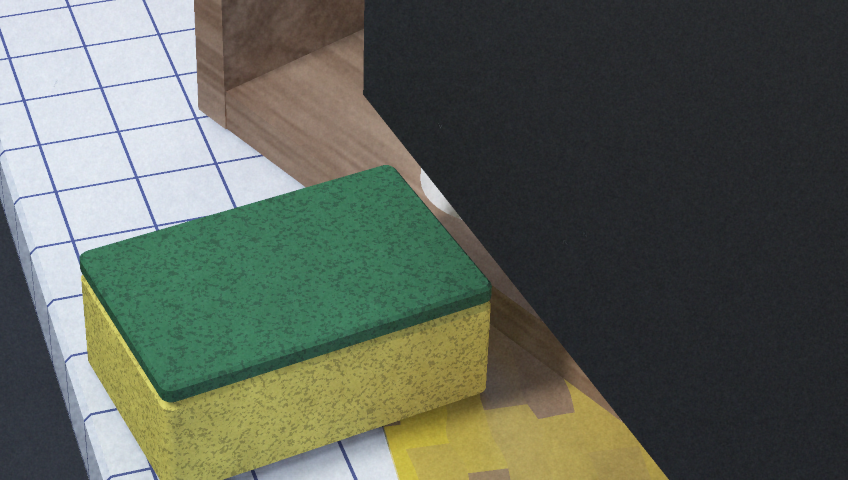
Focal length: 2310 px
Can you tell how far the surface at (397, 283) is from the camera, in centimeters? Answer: 63.7
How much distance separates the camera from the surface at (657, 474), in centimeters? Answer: 63.9
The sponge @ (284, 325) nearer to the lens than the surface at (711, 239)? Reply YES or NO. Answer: NO
